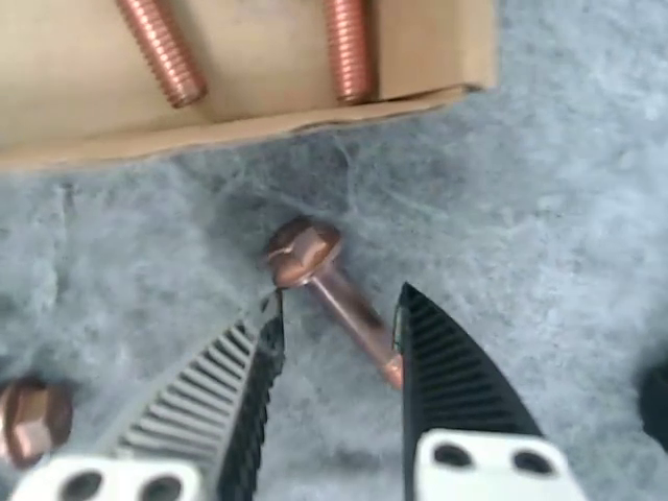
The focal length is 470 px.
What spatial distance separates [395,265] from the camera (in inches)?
5.49

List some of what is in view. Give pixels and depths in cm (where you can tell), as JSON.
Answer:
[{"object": "dark blob", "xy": [660, 408]}, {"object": "bolt", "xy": [314, 262], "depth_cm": 11.9}]

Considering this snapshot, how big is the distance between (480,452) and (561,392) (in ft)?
0.344

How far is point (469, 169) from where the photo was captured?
0.135m

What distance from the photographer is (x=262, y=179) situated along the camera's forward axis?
0.125 metres

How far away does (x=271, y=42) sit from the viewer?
115mm

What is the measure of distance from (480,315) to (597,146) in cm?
6.1

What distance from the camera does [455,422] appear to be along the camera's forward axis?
0.085 metres

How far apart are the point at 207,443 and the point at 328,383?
6.5cm

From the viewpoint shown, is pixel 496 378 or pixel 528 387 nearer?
pixel 496 378

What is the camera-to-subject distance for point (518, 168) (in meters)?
0.138

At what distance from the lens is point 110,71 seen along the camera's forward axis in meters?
0.112

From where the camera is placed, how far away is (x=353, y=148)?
128 mm

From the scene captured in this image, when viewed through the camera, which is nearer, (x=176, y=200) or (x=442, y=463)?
(x=442, y=463)

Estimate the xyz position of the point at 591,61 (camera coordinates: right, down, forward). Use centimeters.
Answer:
(7.4, -5.2, 13.2)

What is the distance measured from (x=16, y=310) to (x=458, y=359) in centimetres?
11.1

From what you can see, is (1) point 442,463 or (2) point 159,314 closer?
(1) point 442,463

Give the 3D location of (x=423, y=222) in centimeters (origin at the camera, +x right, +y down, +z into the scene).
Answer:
(2.8, -0.8, 13.8)
